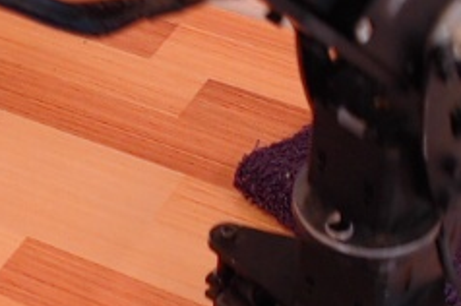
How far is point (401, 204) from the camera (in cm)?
29.7
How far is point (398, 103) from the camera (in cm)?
28.8
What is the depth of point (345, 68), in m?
0.30
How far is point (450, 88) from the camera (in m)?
0.26
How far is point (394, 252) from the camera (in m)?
0.30
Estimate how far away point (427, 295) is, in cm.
34.8
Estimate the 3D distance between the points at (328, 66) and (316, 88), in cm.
1.2
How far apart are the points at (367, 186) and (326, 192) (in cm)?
1.7
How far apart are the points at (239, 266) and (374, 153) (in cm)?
8.6
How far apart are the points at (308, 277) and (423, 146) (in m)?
0.07
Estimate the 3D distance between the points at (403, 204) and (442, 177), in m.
0.02
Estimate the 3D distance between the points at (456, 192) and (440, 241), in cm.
4.1
